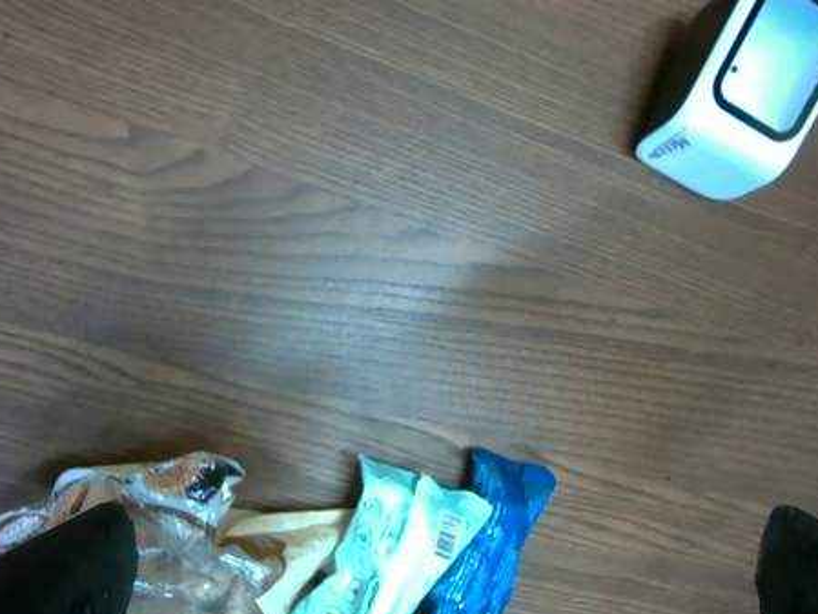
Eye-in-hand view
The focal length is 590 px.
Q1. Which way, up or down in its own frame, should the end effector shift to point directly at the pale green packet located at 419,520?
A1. down

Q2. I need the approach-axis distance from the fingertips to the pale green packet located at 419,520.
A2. 0.176 m

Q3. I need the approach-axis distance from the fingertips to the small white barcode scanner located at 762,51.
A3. 0.333 m

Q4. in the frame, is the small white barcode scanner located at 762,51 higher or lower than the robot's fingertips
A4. higher

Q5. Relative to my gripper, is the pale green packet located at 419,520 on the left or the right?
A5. left

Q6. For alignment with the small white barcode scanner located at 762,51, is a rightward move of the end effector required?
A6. yes

